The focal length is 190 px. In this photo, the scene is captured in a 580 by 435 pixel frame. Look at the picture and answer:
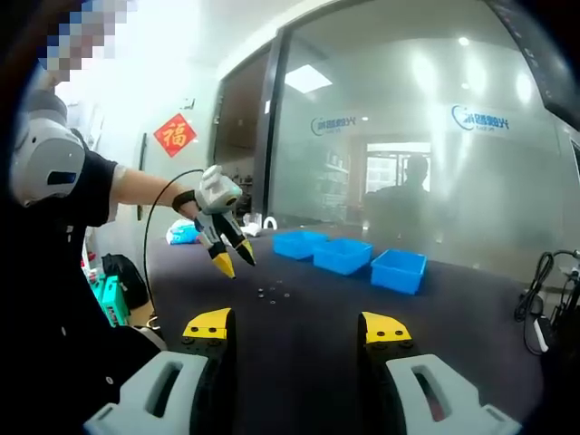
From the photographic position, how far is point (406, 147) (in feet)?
1.924

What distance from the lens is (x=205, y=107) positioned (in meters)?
1.494

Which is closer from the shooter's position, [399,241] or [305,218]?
[399,241]

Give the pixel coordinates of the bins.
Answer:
[345,256]

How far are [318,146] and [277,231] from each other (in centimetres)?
46.3

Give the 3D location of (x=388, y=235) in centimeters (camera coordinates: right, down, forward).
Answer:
(33.1, 4.3, 67.0)

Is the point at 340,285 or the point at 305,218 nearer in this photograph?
the point at 340,285

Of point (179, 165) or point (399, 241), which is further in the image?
point (179, 165)

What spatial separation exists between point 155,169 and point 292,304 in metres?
1.767

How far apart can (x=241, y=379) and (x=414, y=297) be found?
0.346m

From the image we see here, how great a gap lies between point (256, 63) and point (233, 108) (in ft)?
1.617

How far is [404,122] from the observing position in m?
0.574

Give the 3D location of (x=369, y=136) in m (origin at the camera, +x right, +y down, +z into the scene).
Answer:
(0.276, -0.349, 0.679)

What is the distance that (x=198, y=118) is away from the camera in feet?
4.859

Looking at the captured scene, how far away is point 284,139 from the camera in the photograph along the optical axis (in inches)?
39.29

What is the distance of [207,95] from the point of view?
4.810 ft

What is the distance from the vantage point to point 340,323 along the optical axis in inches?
10.23

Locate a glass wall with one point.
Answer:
[409,137]

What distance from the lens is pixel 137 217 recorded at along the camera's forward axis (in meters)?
1.270
